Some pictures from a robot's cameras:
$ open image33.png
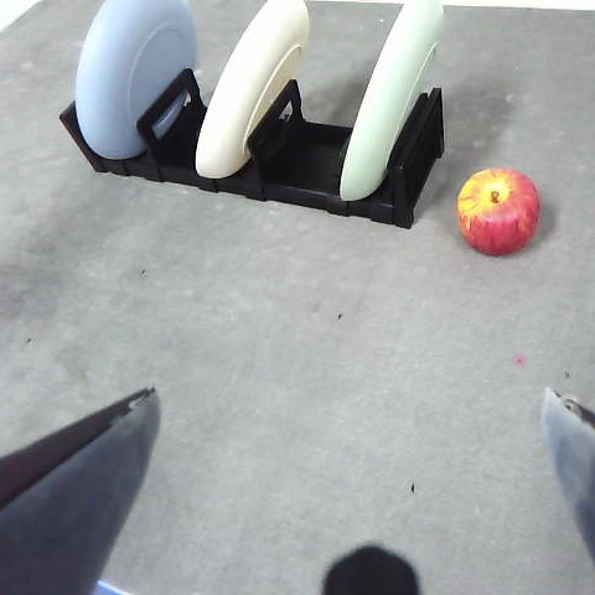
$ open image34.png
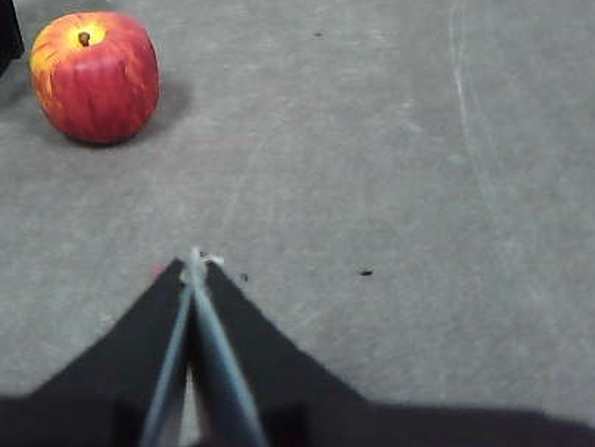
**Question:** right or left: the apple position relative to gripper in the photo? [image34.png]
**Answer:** Left

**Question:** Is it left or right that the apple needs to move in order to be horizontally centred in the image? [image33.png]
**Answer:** Left

